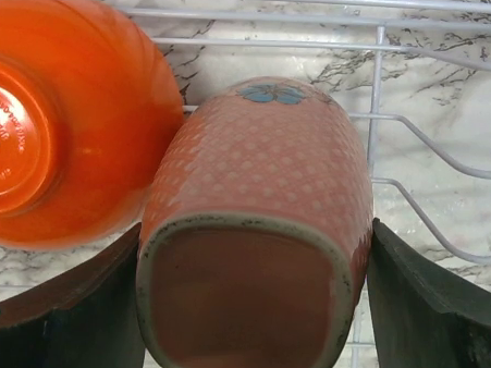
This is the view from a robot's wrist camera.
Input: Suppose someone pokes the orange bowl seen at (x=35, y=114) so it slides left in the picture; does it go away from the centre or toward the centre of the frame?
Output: away from the centre
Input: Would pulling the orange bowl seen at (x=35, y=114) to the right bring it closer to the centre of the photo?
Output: yes
